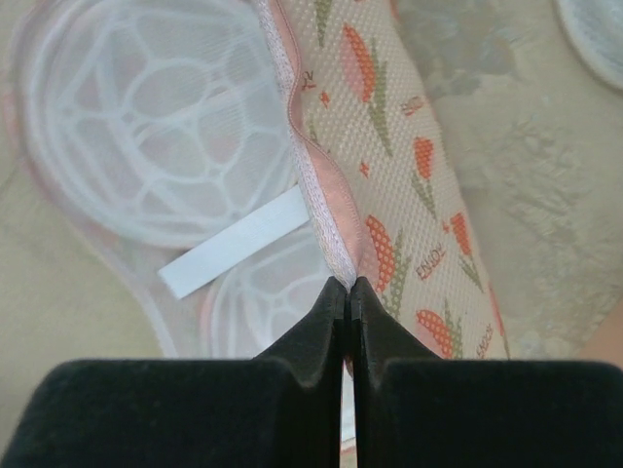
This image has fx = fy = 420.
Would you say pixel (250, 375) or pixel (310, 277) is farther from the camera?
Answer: Pixel (310, 277)
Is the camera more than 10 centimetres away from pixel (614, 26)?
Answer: Yes
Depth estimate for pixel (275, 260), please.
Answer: Approximately 28 centimetres
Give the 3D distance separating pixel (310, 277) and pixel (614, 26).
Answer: Approximately 24 centimetres
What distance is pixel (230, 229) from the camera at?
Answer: Approximately 26 centimetres
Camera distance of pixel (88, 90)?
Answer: Approximately 26 centimetres
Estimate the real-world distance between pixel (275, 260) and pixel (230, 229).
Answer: Approximately 4 centimetres
